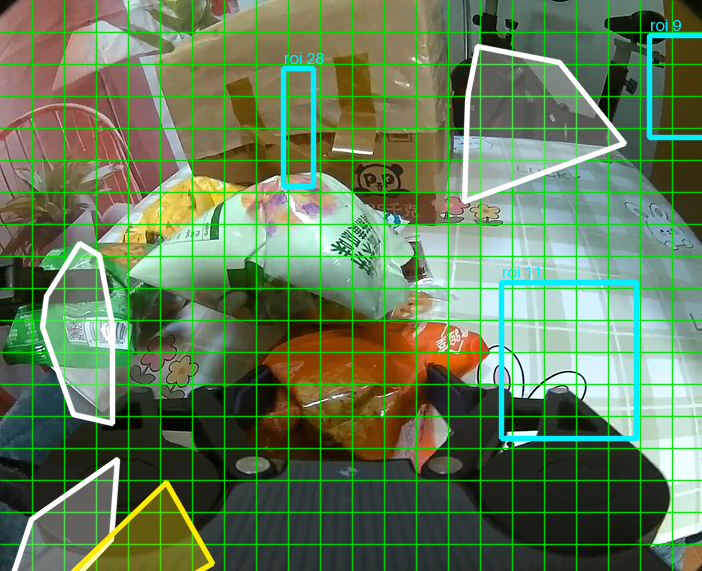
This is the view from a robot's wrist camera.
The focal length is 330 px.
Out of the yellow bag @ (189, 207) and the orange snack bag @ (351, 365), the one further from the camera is the yellow bag.
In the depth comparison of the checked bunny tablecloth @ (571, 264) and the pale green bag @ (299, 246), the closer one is the pale green bag.
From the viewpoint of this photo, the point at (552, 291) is nine inches away.
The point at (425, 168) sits ten inches from the camera.
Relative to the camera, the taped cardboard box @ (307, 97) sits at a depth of ten inches.
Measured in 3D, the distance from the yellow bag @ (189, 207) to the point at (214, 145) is four inches.
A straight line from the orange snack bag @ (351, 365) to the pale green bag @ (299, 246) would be two inches long.
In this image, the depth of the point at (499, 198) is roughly thirteen inches.
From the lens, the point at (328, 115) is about ten inches away.
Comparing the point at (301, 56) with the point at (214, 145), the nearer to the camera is the point at (301, 56).
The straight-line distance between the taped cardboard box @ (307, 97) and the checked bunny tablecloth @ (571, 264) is ten inches.
